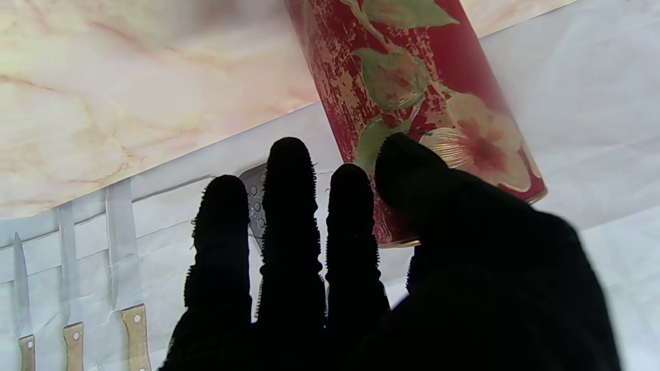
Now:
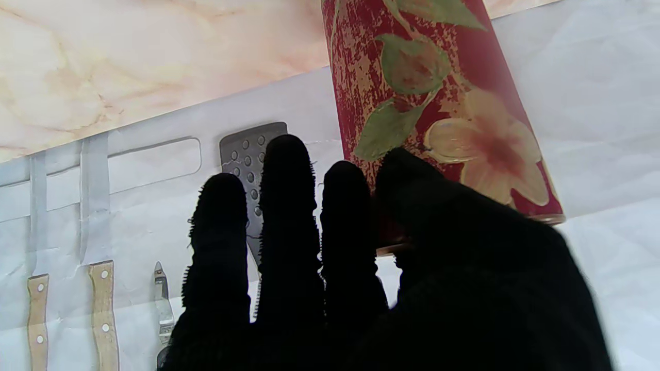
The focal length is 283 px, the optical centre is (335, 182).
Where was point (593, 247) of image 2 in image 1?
[621, 253]
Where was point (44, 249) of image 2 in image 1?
[77, 297]
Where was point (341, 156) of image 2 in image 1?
hidden
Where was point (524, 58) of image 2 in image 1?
[530, 68]
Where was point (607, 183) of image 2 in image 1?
[628, 187]
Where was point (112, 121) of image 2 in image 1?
[134, 168]
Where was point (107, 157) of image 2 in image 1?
[131, 202]
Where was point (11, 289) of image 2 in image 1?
[48, 340]
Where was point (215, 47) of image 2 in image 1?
[230, 92]
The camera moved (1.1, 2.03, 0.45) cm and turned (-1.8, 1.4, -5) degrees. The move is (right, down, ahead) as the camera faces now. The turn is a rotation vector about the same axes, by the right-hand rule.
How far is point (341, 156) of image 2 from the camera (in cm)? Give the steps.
Same point in image 1: hidden, so can't triangulate
Estimated depth ≈ 29.9 cm
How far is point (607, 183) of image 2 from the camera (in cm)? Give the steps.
Same point in image 1: (628, 187)
Lens distortion: small
With the camera's turn undone = (628, 187) rotated by (1.8, -1.4, 5) degrees = (613, 203)
Parallax in y = 203 − 183 = 20 px
Pixels from centre = 203 − 182 = 21 px
Depth = (focal length × move down − pixels from centre × move ahead) ÷ parallax = (283 × 2.03 − 21 × 0.45) ÷ 20 = (574.49 − 9.45) ÷ 20 = 565.04 ÷ 20 = 28.3 cm
